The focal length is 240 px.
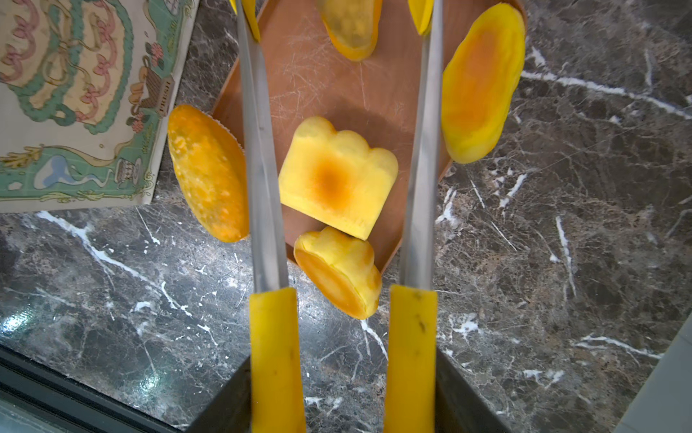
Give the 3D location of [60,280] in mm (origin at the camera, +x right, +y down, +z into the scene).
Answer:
(-323, 69, 274)

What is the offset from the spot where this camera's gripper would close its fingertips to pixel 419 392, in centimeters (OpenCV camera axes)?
(2.1, -0.3, -2.6)

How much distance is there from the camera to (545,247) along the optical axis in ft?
0.842

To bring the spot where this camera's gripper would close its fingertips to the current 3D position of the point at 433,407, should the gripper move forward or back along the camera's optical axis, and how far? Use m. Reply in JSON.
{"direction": "back", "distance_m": 0.023}

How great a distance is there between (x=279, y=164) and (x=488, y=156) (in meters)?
0.215

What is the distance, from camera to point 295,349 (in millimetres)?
76

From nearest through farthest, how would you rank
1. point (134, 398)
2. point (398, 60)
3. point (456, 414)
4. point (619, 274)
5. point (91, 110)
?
point (456, 414) → point (91, 110) → point (398, 60) → point (619, 274) → point (134, 398)

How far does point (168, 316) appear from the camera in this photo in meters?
0.276

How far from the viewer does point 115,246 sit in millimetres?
268

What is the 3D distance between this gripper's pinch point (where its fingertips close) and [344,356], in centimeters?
20.6

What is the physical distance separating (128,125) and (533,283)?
42.3 centimetres

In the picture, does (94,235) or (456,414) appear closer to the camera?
(456,414)

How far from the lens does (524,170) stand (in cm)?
24.8

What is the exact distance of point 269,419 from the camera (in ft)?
0.228

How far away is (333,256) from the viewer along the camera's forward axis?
197 mm

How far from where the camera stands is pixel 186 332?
0.278 m

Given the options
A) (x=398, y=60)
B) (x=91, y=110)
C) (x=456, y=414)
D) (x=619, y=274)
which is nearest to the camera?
(x=456, y=414)

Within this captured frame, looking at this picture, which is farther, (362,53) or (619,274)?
(619,274)

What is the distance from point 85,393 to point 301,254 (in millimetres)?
327

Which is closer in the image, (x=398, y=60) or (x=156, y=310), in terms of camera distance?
(x=398, y=60)

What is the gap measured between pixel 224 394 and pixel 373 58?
0.260 meters

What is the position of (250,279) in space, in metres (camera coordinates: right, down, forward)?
(-0.105, 0.066, 0.268)

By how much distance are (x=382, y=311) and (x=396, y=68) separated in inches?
9.29

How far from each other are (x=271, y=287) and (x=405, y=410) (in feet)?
0.170

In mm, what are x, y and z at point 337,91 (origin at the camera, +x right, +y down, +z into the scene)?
(-8, -114, 240)

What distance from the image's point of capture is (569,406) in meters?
0.276

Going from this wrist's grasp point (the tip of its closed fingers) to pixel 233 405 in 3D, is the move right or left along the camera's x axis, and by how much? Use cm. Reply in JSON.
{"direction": "left", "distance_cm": 3.2}
